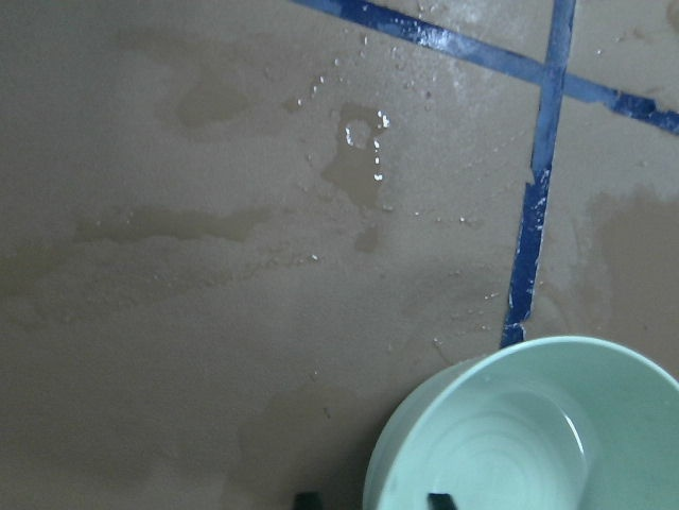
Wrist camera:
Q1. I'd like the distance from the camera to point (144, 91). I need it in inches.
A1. 6.6 in

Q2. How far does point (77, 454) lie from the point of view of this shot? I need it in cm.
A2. 15.4 cm

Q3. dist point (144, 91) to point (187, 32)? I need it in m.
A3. 0.026 m

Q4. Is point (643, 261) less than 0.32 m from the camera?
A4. yep

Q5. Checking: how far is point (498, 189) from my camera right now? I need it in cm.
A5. 19.4 cm

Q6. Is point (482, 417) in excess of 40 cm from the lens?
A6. nope

